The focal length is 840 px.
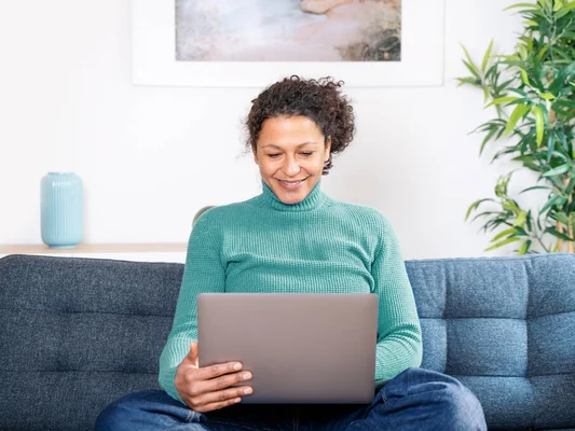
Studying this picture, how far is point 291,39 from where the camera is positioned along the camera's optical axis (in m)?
3.35

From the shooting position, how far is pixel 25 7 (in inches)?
128

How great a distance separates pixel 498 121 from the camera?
336 cm

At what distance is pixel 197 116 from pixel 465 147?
3.64 ft

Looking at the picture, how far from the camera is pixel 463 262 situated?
231 centimetres

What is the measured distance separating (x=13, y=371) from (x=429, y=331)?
109 centimetres

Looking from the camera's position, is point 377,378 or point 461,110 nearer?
point 377,378

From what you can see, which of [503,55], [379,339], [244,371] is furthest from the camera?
[503,55]

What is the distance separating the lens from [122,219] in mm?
3349

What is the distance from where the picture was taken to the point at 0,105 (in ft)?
10.7

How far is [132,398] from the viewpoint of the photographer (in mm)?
1698

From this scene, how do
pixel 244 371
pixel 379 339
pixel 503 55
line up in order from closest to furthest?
pixel 244 371
pixel 379 339
pixel 503 55

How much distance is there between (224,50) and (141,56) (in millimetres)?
327

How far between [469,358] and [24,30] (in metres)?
2.15

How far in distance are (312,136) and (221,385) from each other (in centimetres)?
71

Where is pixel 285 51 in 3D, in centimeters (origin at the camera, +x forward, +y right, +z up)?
(334, -1, 66)

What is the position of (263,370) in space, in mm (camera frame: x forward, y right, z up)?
(1619, -46, -300)

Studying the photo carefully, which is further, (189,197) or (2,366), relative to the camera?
(189,197)

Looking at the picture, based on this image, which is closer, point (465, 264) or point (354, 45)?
point (465, 264)

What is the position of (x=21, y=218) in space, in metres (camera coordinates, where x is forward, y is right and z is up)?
(3.30, -1.05, -0.01)

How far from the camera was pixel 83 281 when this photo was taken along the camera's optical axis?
2230 mm

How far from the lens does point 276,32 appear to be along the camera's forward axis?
334 centimetres

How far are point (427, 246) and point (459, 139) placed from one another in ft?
1.52
